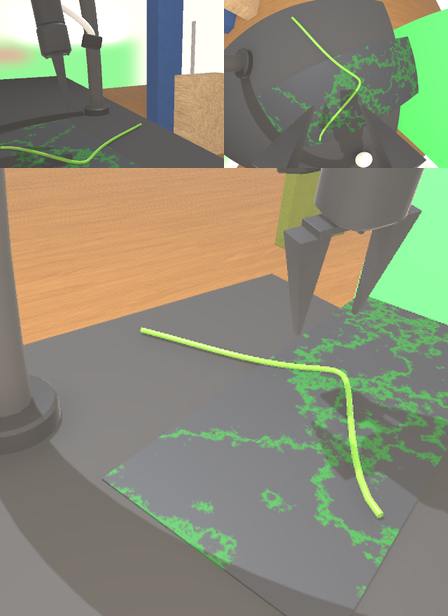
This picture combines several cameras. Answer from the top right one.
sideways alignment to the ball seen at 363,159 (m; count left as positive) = -0.084
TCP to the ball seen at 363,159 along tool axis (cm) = 2.2
